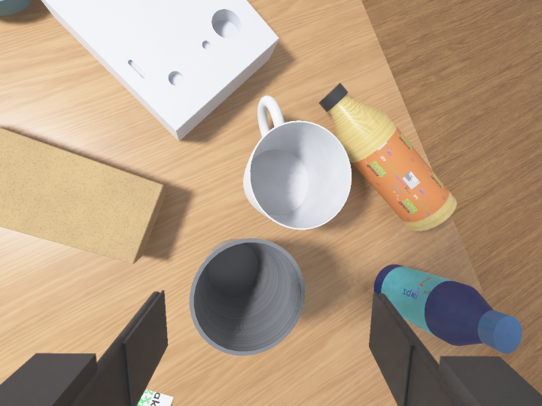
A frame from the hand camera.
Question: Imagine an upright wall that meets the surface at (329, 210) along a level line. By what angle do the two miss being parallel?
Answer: about 4°

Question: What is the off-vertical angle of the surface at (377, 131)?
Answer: about 79°

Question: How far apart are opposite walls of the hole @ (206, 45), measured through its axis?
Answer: about 0.3 inches

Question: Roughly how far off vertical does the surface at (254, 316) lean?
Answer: about 7°

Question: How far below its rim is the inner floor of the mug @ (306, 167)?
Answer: about 3.2 inches

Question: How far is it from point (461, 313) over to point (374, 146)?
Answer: about 6.7 inches

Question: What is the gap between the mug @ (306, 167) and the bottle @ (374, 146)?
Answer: about 1.4 inches

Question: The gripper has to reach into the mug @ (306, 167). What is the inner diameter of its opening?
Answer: about 3.6 inches

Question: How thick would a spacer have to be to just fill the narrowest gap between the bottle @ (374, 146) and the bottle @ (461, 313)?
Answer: about 1.8 inches

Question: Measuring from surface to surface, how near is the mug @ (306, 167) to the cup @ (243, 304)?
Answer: about 0.7 inches

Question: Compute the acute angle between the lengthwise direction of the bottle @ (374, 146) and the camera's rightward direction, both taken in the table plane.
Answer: about 45°

